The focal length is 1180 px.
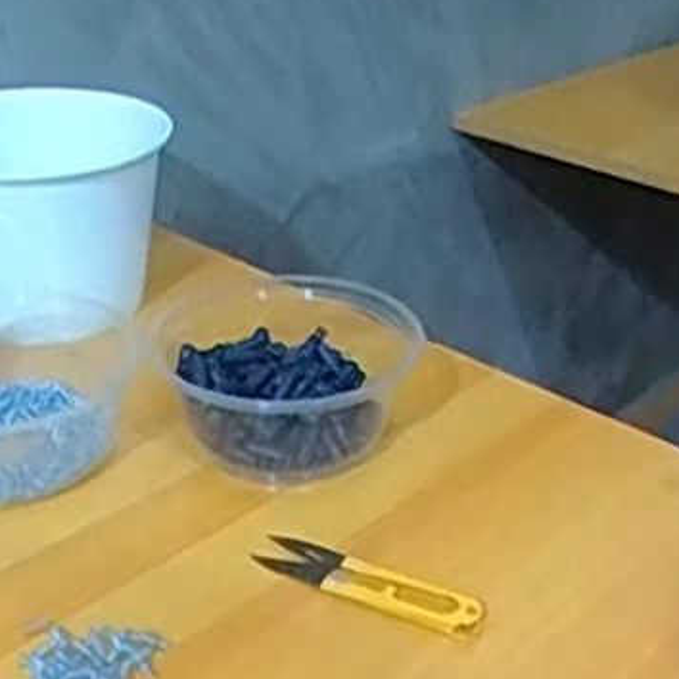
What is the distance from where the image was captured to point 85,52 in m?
0.748

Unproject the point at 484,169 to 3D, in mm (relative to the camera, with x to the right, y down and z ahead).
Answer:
(127, -149, 1029)

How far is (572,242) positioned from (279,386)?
0.663m

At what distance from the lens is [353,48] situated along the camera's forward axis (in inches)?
35.06

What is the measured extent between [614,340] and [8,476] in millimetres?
873

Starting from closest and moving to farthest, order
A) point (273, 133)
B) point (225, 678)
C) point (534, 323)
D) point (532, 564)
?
point (225, 678)
point (532, 564)
point (273, 133)
point (534, 323)

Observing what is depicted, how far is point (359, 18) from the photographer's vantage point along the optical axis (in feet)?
2.898

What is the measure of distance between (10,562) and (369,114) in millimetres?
528

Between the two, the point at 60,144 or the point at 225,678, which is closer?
the point at 225,678

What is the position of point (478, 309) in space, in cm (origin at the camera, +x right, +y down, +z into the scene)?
(13.4, -2.9, 113.1)

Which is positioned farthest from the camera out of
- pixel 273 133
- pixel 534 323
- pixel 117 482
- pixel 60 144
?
pixel 534 323

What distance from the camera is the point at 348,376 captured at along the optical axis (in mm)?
595

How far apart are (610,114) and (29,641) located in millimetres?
630

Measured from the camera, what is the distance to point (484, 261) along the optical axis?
3.637 ft

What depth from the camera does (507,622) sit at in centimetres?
47.2

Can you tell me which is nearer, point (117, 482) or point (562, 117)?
point (117, 482)

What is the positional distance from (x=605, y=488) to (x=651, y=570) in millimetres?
54

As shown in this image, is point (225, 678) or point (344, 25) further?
point (344, 25)

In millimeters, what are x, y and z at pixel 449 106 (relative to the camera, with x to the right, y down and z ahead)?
(91, -193, 975)

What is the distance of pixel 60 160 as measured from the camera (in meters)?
0.651

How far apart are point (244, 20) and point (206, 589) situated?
0.465 metres

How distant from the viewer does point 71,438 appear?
56.9 cm

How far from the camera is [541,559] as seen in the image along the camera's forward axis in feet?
1.652
